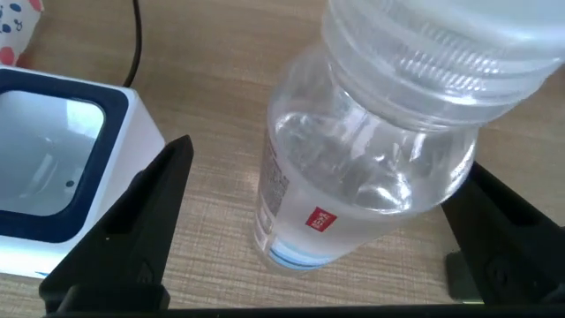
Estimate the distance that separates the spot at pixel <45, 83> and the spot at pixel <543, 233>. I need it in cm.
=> 21.9 centimeters.
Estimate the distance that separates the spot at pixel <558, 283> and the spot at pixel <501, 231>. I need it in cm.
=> 1.6 centimeters.
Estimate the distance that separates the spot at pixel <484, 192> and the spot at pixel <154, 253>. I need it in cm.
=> 9.9 centimeters.
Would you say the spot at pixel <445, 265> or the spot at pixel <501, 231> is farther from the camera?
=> The spot at pixel <445, 265>.
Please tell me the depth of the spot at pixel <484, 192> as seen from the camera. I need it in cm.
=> 8.6 centimeters.
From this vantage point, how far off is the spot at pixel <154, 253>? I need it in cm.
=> 8.2 centimeters.
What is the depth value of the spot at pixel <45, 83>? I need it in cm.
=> 15.3 centimeters.
